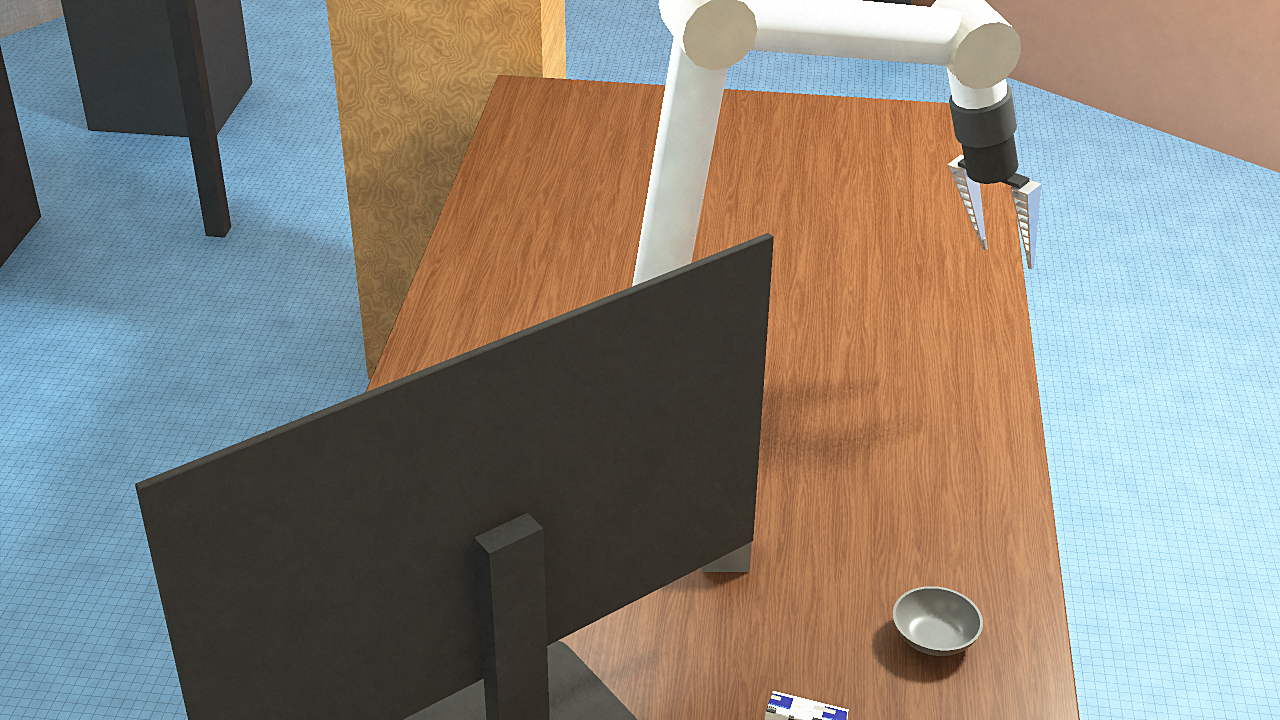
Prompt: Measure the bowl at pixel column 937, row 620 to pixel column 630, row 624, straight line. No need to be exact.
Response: 1 foot

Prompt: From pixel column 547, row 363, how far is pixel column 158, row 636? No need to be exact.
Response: 5 feet

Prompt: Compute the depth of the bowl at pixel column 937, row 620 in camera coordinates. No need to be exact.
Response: 6 feet

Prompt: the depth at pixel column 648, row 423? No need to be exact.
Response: 5 feet

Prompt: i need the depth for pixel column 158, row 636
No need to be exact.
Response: 9 feet

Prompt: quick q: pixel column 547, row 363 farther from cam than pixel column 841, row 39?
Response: no

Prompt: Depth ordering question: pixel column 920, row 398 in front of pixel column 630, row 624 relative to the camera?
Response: no

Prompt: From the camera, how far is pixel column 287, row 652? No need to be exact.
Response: 4 feet

